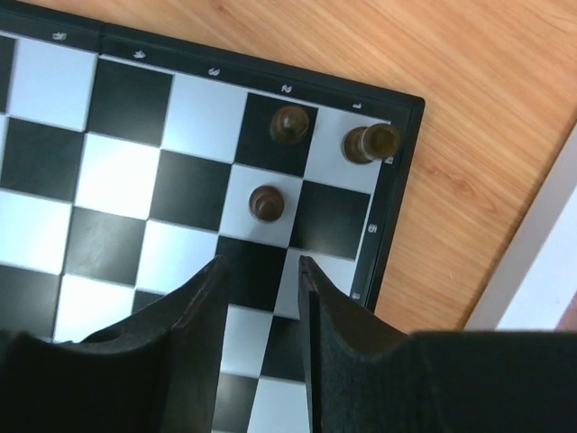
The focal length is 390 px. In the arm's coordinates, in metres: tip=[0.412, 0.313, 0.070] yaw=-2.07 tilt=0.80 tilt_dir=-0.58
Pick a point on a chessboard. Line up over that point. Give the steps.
Chessboard: at (121, 152)
Spot straight below the gripper: (261, 253)
Gap right in the picture ≈ -0.060 m
Gap up in the picture ≈ 0.045 m
Picture right, in the arm's axes = (cos(yaw), sin(yaw)) = (cos(-2.07), sin(-2.07)) = (-0.479, -0.878)
Picture up, in the arm's axes = (-sin(yaw), cos(yaw)) = (0.878, -0.479)
Move = gap right × picture right + gap up × picture up = -0.060 × (-0.479, -0.878) + 0.045 × (0.878, -0.479) = (0.068, 0.031) m
Goal = tip + move = (0.412, 0.313) + (0.068, 0.031) = (0.480, 0.344) m
Distance to move = √(0.068² + 0.031²) = 0.075 m
Lined up already (within 0.02 m)? 0.075 ≥ 0.02, so no
